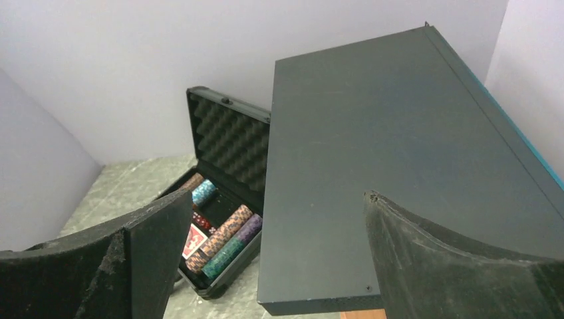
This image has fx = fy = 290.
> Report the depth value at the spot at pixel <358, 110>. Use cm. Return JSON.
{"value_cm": 40.0}
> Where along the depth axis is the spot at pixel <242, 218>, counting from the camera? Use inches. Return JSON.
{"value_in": 26.0}
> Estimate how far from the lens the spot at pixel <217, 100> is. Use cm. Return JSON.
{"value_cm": 63.9}
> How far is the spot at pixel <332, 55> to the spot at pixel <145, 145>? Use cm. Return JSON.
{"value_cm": 69.6}
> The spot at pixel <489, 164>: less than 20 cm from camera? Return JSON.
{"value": false}
